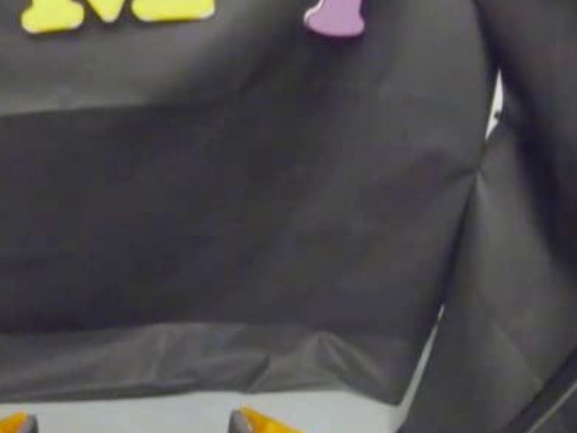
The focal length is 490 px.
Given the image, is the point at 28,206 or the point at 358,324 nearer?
the point at 28,206

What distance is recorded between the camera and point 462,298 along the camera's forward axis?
1.01 metres

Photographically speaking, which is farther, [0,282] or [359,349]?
[359,349]

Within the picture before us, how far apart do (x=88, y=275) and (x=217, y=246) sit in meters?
0.31

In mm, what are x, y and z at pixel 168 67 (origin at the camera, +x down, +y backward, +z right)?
(-315, -823, -207)

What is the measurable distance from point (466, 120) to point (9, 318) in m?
1.19

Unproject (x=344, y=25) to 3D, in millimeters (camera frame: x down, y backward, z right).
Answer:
(-427, -894, 138)

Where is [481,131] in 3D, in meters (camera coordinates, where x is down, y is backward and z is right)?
(-0.206, -0.975, 0.435)

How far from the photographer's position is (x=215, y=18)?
81.3 centimetres

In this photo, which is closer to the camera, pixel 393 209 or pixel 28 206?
pixel 28 206

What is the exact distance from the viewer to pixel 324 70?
936mm

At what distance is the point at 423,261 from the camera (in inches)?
44.01

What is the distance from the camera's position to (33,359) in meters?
1.10

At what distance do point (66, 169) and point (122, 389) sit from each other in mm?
740

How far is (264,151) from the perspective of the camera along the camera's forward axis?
99.0 cm

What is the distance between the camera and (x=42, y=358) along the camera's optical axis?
1.11 meters

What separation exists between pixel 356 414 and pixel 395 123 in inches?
34.49

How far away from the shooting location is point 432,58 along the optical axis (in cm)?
93.3

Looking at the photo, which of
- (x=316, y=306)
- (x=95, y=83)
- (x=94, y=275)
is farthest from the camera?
(x=316, y=306)

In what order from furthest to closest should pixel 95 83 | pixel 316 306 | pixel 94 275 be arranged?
pixel 316 306 > pixel 94 275 > pixel 95 83

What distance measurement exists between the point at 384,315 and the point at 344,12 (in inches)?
32.36

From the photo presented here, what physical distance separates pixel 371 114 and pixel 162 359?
2.926 feet

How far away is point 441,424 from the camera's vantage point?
1.01m
